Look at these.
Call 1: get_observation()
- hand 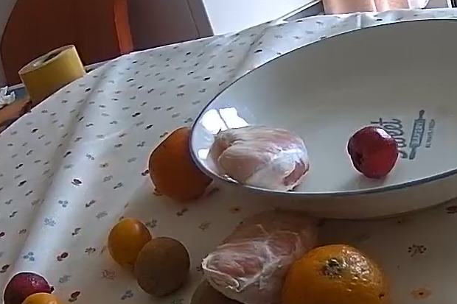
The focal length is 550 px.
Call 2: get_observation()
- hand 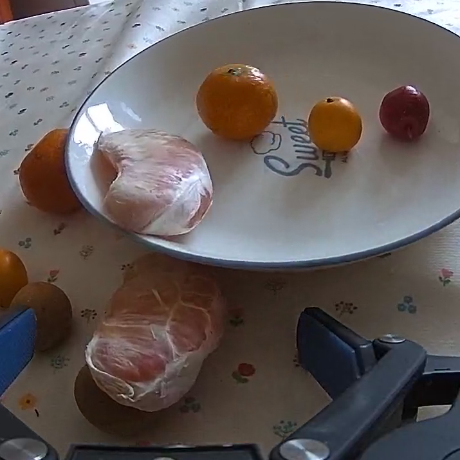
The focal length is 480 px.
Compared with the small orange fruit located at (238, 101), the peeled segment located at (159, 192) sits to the left in the photo.
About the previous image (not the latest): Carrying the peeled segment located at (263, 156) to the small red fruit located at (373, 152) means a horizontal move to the right in the frame.
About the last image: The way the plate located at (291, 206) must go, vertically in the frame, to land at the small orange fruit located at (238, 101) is up.
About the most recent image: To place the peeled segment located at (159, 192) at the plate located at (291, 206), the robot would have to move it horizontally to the right in the image.
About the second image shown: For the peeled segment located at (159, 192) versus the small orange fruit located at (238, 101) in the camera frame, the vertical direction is down.
